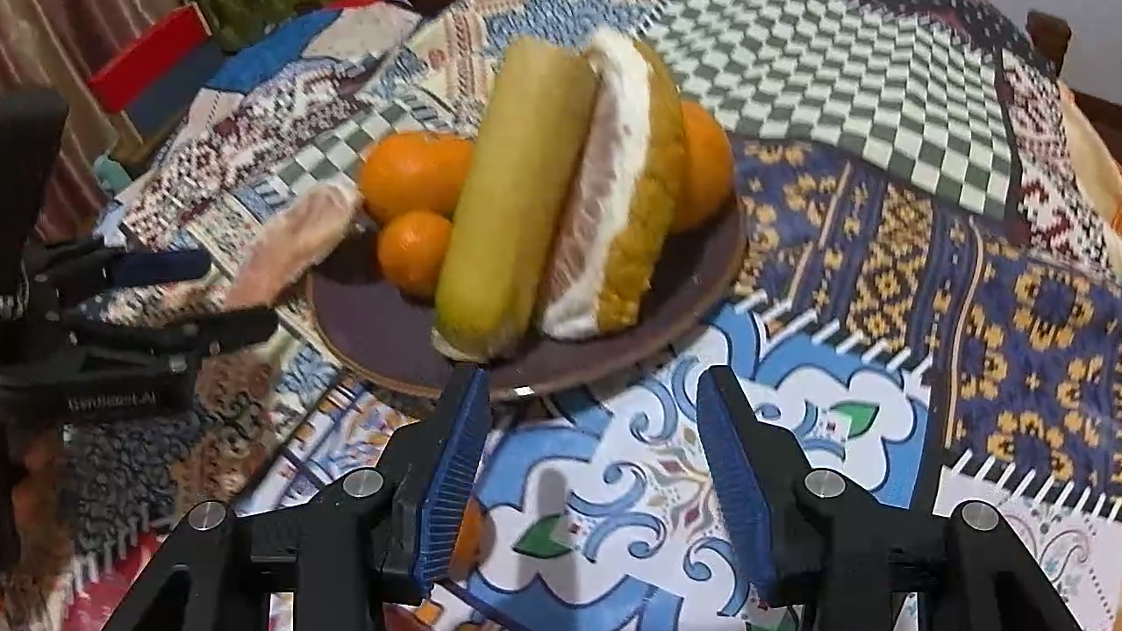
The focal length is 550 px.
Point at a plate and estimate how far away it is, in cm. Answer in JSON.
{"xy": [373, 326], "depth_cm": 20.7}
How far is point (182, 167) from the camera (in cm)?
34.7
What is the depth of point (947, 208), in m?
0.227
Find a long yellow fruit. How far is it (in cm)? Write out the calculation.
Pixel: (533, 128)
Endpoints: (463, 188), (558, 217)
Span in the image = sqrt((558 - 463)^2 + (217 - 188)^2) = 99 px
Real span: about 3.4 cm
Distance from the camera = focal length * real span / span in the image = 550 * 3.4 / 99 = 18.9 cm
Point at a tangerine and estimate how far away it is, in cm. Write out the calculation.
Pixel: (411, 243)
Endpoints: (399, 288), (422, 210)
Span in the image = sqrt((422 - 399)^2 + (288 - 210)^2) = 81 px
Real span: about 3.3 cm
Distance from the camera = focal length * real span / span in the image = 550 * 3.3 / 81 = 22.4 cm
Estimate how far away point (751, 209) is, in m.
0.238
